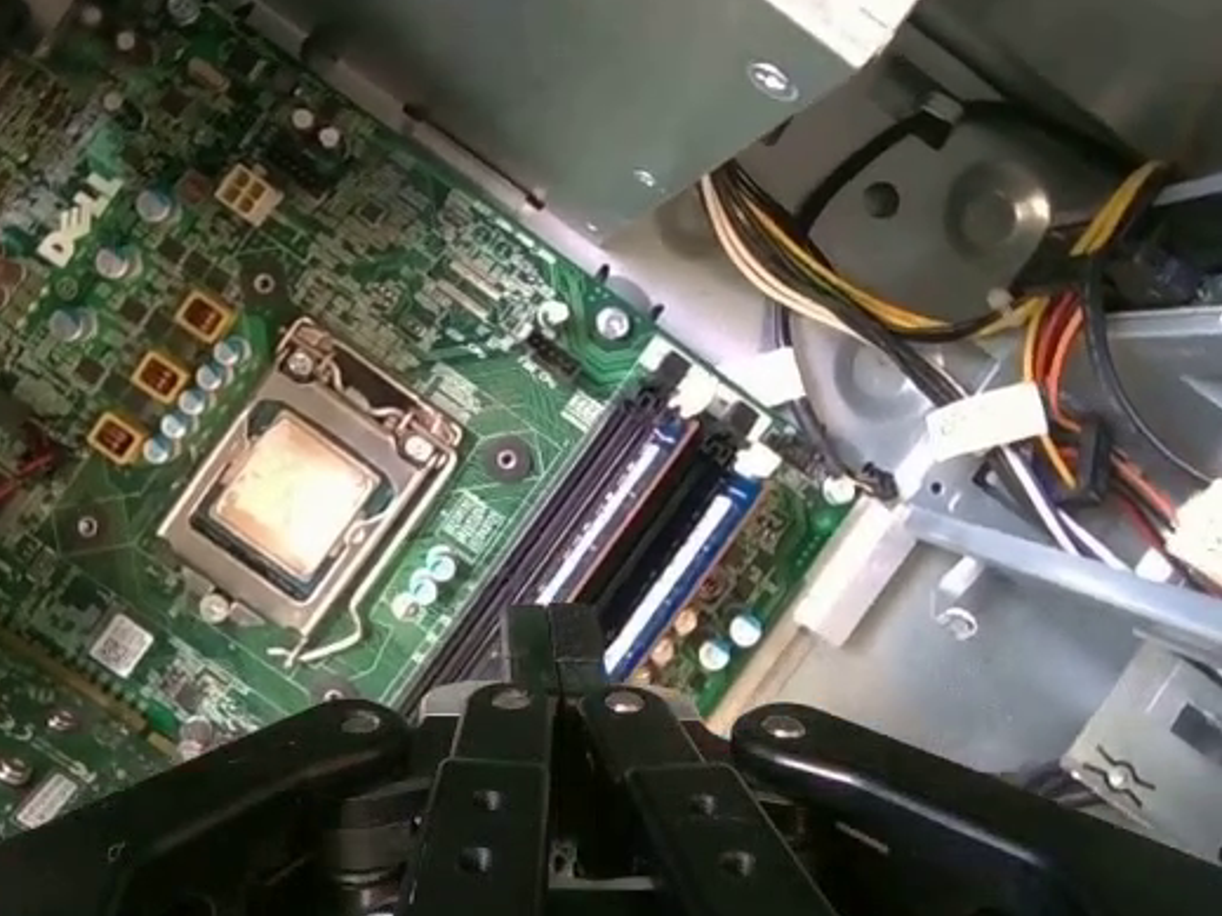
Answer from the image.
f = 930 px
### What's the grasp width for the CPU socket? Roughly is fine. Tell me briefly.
Maybe 2 in.

